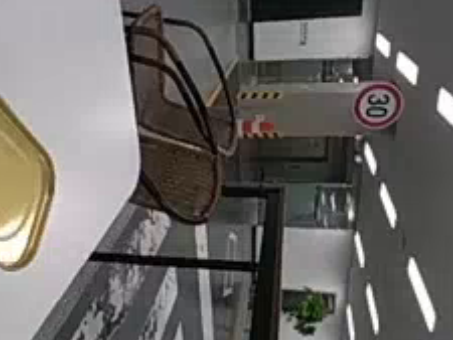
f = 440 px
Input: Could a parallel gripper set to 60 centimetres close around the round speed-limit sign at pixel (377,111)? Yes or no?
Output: yes
